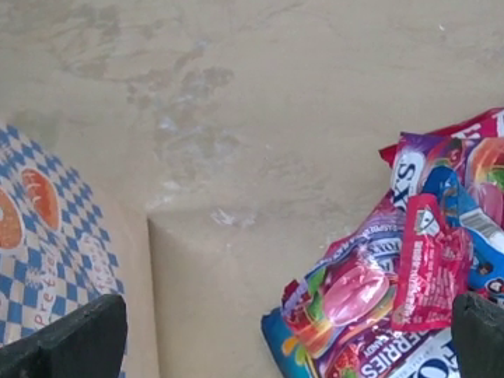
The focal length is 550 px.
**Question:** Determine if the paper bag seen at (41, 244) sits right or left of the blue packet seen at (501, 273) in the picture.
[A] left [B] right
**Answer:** A

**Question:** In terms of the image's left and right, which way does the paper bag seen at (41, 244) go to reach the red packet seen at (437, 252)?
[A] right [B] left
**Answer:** A

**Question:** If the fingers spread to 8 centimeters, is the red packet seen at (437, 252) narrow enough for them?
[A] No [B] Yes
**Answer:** B

